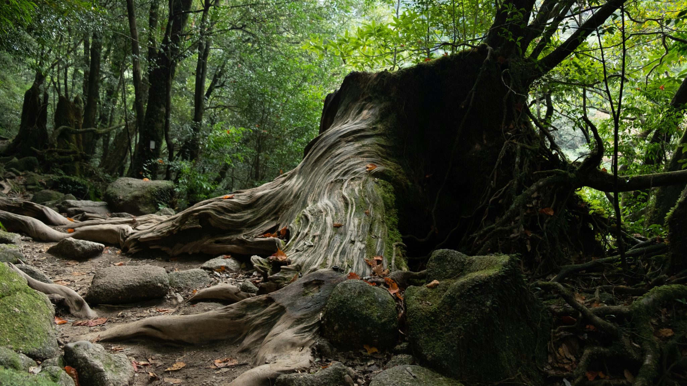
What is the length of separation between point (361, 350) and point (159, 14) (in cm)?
1573

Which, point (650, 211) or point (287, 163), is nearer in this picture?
point (650, 211)

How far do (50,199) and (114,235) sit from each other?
4.91 m

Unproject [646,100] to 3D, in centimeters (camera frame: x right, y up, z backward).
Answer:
(533, 164, -704)

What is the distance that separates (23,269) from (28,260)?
4.11 feet

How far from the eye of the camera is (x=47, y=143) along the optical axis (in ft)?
40.9

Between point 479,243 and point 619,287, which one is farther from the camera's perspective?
point 479,243

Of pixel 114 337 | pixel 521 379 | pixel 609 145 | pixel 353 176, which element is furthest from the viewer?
pixel 609 145

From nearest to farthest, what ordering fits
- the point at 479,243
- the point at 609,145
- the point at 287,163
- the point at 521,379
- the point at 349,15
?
the point at 521,379
the point at 479,243
the point at 609,145
the point at 287,163
the point at 349,15

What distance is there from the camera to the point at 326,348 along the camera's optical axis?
9.18ft

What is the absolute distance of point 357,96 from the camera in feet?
22.1

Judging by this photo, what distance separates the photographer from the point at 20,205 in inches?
254

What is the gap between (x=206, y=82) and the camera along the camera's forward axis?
20.0 m

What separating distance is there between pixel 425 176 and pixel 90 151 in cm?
1583

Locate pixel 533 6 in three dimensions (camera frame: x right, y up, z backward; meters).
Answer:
(2.35, 2.32, -4.95)

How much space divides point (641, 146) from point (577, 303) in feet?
17.5

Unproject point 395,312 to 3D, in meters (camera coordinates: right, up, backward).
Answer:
(0.38, -0.87, -2.90)

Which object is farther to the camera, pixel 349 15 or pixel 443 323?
pixel 349 15

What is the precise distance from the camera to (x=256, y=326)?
3264 millimetres

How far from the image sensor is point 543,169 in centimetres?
485

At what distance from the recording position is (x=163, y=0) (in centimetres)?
1094

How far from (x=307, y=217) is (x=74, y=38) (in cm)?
1425

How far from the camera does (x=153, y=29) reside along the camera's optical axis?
10.5 metres
